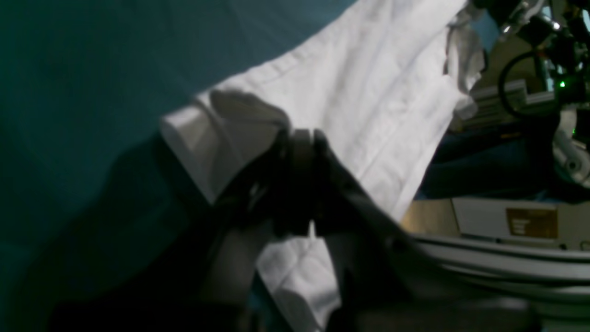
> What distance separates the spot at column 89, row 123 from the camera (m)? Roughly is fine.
Around 0.11 metres.
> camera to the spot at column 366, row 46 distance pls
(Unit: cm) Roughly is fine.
Around 26 centimetres.
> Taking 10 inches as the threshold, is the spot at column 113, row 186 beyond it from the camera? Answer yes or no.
No.
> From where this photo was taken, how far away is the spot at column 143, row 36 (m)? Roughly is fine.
Around 0.12 metres.
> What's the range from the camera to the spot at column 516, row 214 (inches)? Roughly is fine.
Around 79 inches.
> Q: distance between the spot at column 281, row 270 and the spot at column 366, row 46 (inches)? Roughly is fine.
Around 9 inches.
